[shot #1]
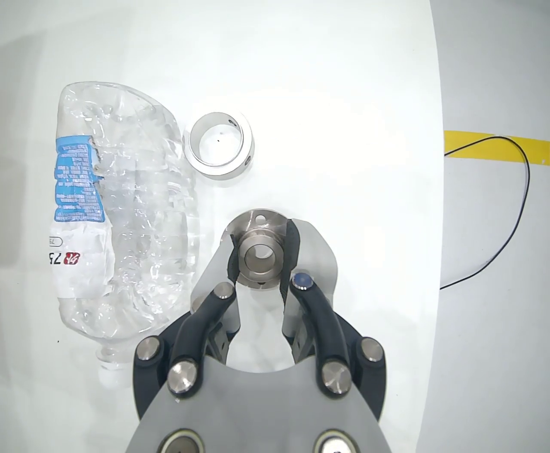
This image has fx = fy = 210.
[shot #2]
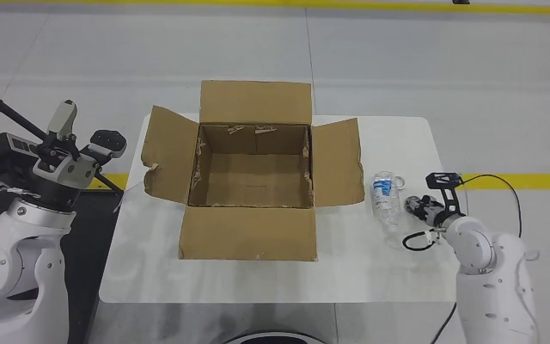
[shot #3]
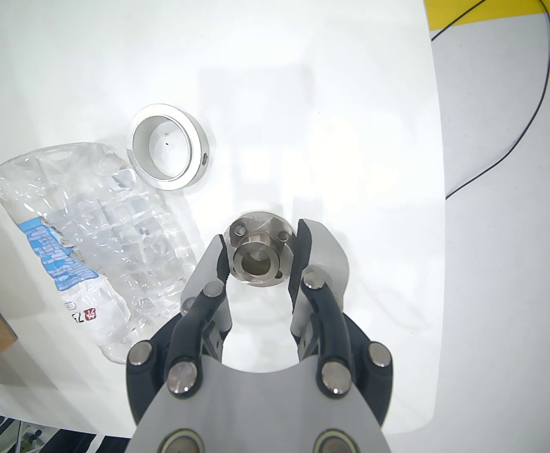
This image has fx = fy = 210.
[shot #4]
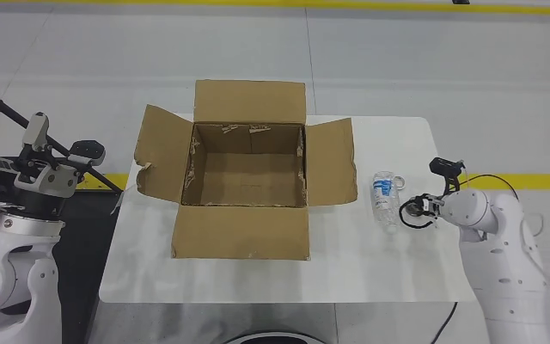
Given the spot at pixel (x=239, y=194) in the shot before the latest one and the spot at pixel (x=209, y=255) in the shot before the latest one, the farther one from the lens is the spot at pixel (x=239, y=194) in the shot before the latest one.
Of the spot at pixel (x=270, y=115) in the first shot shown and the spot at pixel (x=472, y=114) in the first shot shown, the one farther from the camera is the spot at pixel (x=472, y=114) in the first shot shown.
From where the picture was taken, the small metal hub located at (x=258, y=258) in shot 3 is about 12.0 cm away.
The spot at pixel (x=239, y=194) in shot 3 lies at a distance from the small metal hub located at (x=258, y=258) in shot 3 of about 4.8 cm.
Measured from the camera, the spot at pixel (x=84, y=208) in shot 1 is 11.1 cm away.
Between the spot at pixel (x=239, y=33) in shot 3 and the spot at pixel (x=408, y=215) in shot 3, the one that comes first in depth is the spot at pixel (x=239, y=33) in shot 3.
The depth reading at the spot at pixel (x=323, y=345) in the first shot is 6.4 cm.
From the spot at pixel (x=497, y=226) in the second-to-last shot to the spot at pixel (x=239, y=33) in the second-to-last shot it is 94.1 cm.
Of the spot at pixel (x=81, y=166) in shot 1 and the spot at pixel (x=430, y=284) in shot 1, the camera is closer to the spot at pixel (x=81, y=166) in shot 1.
